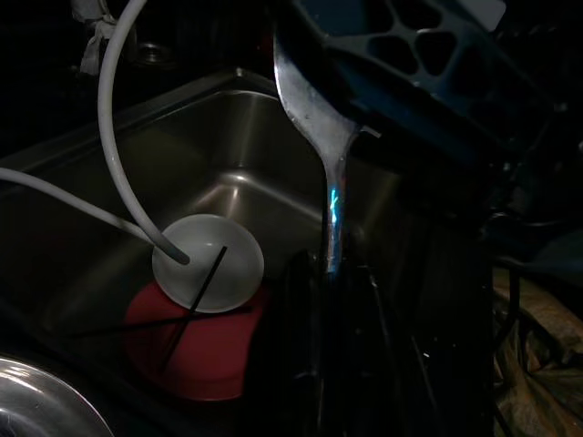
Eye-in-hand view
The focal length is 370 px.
distance from the surface at <45, 188> to the surface at <426, 133>	0.353 m.
camera depth of the surface at <483, 414>	0.257 m.
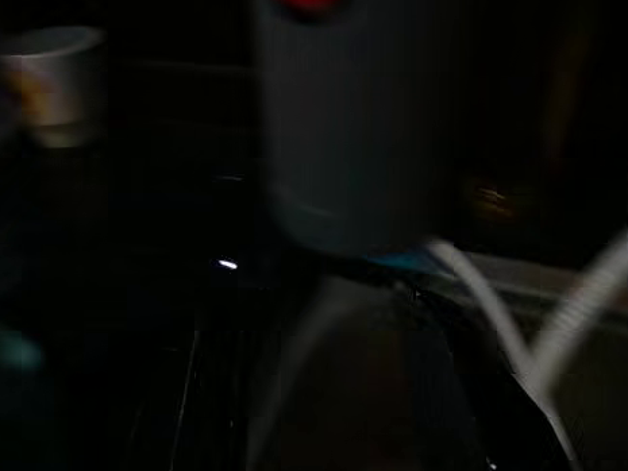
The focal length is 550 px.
distance from the surface at <397, 81> to the surface at <300, 363>	0.156 m.
camera depth of the surface at <366, 217>	0.303 m.
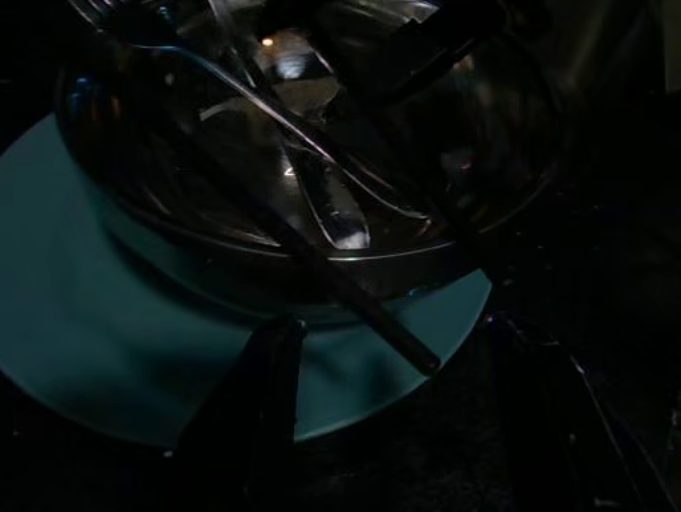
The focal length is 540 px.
distance from the surface at <322, 504> to the surface at <53, 272>	0.134 m.
camera depth of the surface at <467, 94>	0.217 m.
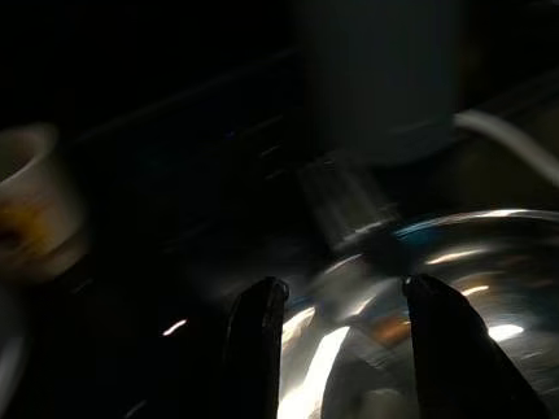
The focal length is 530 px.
distance from the surface at <384, 375> to the surface at <71, 249>	0.252 m.
camera depth of the surface at <306, 413>	0.191 m.
